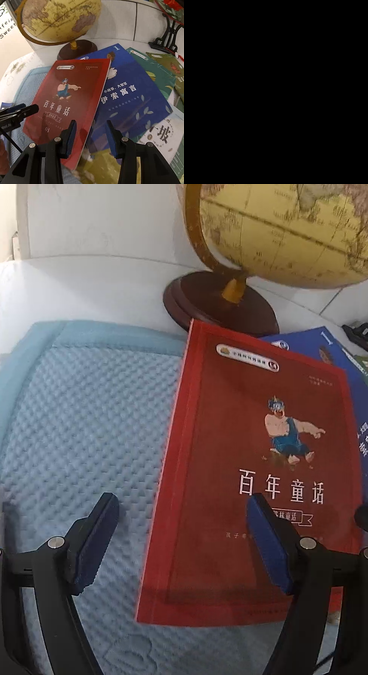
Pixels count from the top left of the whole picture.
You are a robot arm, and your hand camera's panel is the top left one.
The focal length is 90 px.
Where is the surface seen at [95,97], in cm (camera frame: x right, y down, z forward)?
(0.6, 0.9, 14.6)

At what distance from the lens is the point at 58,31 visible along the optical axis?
12.4 cm

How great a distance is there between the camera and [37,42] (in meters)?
0.17

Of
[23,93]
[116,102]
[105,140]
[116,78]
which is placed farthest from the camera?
[23,93]

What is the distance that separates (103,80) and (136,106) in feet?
0.25

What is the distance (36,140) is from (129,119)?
0.18 m

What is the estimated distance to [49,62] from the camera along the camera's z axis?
0.886 ft

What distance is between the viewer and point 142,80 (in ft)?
0.49

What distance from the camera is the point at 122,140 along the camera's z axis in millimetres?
69

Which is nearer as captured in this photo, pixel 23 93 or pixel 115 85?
pixel 115 85

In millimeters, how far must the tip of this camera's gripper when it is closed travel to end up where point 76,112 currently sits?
32

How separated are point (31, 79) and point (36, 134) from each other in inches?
7.07

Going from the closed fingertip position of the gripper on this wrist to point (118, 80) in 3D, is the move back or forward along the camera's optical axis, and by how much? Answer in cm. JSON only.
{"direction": "forward", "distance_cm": 3.6}

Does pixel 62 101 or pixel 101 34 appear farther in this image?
pixel 101 34

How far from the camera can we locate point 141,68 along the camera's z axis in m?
0.16

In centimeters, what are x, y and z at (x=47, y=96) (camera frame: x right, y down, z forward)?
(-9.8, 0.9, 17.6)

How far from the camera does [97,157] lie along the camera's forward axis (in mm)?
109

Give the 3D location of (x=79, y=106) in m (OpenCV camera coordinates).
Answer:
(-0.020, 0.024, 0.146)

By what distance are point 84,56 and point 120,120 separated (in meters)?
0.18

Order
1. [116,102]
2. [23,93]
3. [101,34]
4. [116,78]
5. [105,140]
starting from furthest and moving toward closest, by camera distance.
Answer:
[101,34]
[23,93]
[116,78]
[116,102]
[105,140]

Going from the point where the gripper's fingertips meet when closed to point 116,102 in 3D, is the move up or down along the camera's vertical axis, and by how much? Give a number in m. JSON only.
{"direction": "up", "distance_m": 0.031}

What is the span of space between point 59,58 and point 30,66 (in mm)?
161

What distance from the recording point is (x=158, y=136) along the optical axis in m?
0.10

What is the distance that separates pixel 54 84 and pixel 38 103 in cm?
5.8

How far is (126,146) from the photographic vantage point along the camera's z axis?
2.42 inches

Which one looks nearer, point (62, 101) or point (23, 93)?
point (62, 101)

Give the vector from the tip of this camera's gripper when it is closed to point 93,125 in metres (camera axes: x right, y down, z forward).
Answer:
(0.005, 0.005, 0.004)
